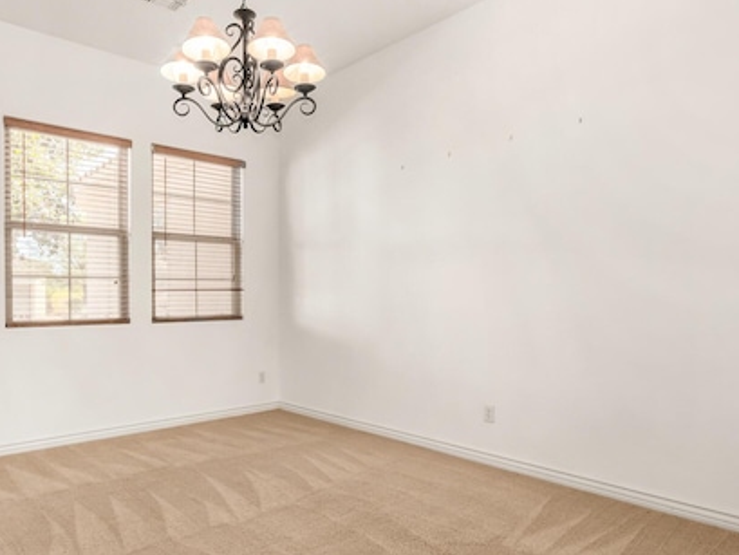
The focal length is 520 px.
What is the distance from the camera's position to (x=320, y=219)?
16.5 feet

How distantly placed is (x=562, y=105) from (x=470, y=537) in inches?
103

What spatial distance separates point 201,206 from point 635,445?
390 centimetres

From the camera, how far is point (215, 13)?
12.2 ft

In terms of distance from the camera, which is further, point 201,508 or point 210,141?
point 210,141

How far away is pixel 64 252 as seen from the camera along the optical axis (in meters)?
3.89

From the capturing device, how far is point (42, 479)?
307 cm

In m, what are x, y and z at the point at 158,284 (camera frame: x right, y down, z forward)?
(-1.92, 0.06, 4.49)

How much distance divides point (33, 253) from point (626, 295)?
4099 mm

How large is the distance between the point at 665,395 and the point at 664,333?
0.34 metres

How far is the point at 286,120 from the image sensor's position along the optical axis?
5.42 m

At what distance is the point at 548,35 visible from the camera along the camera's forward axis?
11.7ft

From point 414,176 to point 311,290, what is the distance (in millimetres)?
1534

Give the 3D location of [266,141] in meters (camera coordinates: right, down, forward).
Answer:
(-1.10, -1.41, 5.38)

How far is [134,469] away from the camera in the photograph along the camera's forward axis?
3352 millimetres

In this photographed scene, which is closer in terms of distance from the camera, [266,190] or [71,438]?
[71,438]

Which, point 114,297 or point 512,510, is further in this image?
point 114,297

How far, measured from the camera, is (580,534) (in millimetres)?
2739

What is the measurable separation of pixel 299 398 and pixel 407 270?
73.1 inches

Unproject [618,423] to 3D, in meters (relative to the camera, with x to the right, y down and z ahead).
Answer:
(1.42, 0.86, 3.25)

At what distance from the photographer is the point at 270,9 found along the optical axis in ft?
12.4

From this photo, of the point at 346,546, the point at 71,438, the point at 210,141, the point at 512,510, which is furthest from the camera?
the point at 210,141

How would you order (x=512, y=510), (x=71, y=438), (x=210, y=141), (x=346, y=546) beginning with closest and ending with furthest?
1. (x=346, y=546)
2. (x=512, y=510)
3. (x=71, y=438)
4. (x=210, y=141)
